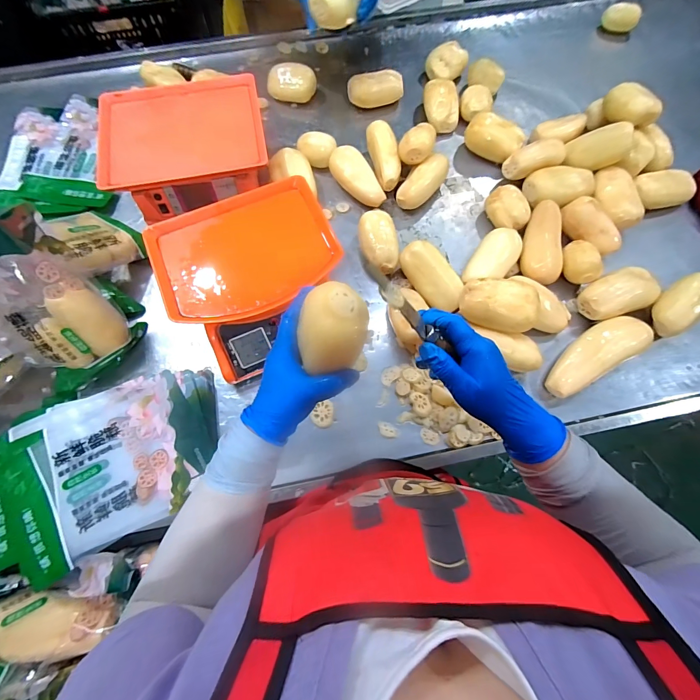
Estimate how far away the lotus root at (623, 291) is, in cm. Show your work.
Endpoints: (576, 306), (657, 281)
True size ~ 15.6 cm
Size in pixels = sqrt((657 - 576)**2 + (306 - 281)**2) = 85 px
Focal length ~ 340 px
Depth = focal length * true size / size in pixels = 340 * 15.6 / 85 = 62.4 cm
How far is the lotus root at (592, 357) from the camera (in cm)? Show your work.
Endpoints: (545, 388), (647, 323)
True size ~ 20.8 cm
Size in pixels = sqrt((647 - 545)**2 + (388 - 323)**2) = 121 px
Depth = focal length * true size / size in pixels = 340 * 20.8 / 121 = 58.4 cm
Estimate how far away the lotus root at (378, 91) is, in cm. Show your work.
Endpoints: (347, 94), (403, 85)
True size ~ 13.4 cm
Size in pixels = sqrt((403 - 347)**2 + (94 - 85)**2) = 57 px
Depth = focal length * true size / size in pixels = 340 * 13.4 / 57 = 79.9 cm
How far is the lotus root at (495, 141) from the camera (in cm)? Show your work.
Endpoints: (469, 121), (521, 147)
True size ~ 12.6 cm
Size in pixels = sqrt((521 - 469)**2 + (147 - 121)**2) = 58 px
Depth = focal length * true size / size in pixels = 340 * 12.6 / 58 = 73.9 cm
